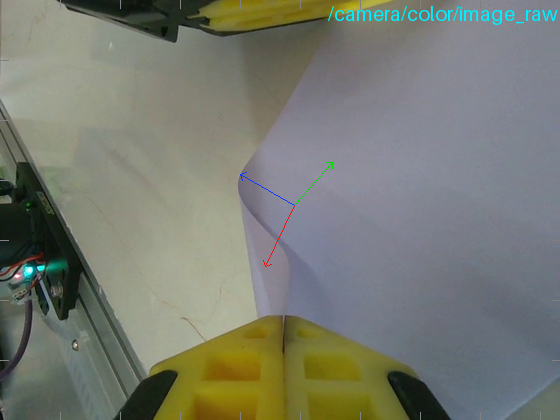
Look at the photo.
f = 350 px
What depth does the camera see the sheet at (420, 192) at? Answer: approximately 9.2 centimeters
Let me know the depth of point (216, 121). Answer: approximately 15.0 centimeters
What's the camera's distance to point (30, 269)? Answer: approximately 34.2 centimeters
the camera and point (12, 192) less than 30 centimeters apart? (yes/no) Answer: no
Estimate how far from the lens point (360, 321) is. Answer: approximately 10.7 centimeters
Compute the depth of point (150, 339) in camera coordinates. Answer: approximately 21.0 centimeters
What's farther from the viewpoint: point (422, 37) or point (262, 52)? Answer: point (262, 52)
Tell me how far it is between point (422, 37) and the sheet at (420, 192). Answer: approximately 4.1 centimeters
